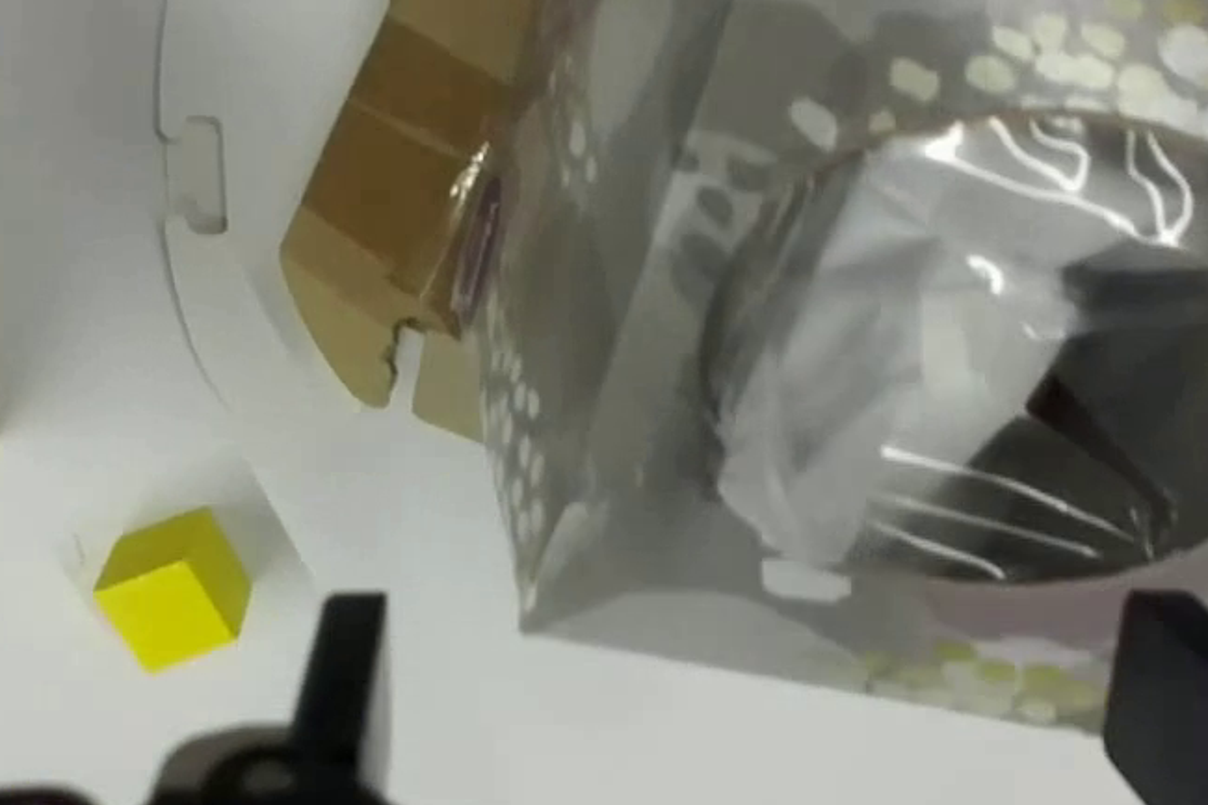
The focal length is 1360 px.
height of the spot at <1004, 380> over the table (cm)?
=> 17.2 centimetres
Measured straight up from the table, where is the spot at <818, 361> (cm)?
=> 18.2 centimetres
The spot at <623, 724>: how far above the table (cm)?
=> 0.0 centimetres
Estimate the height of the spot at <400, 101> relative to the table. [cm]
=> 4.7 centimetres
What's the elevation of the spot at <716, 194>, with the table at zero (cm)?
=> 17.4 centimetres
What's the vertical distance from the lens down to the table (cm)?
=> 34.1 centimetres
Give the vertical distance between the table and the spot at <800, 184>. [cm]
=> 17.5 centimetres
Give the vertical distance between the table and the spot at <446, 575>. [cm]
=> 0.0 centimetres
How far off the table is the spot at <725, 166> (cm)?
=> 17.4 centimetres
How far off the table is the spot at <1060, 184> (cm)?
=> 17.3 centimetres
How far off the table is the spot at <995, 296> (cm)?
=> 17.3 centimetres
